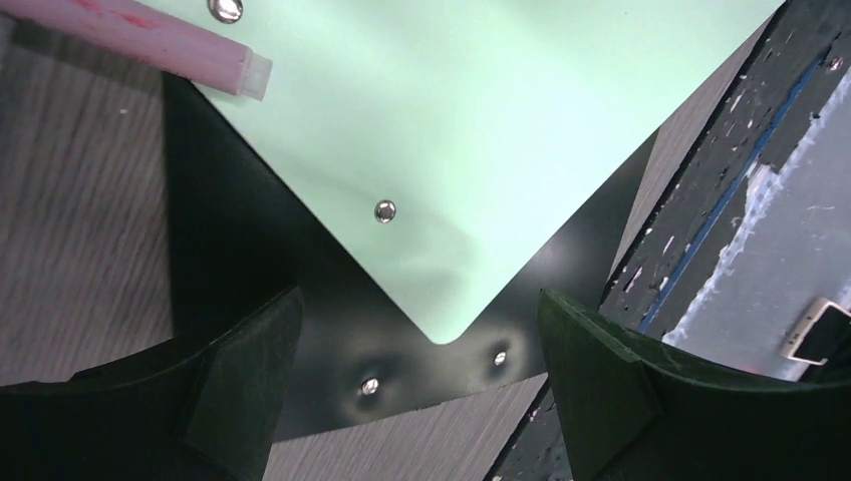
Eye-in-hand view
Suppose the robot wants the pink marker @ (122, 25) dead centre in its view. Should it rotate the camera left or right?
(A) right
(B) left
B
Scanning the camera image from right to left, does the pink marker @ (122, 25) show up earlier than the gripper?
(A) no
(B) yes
A
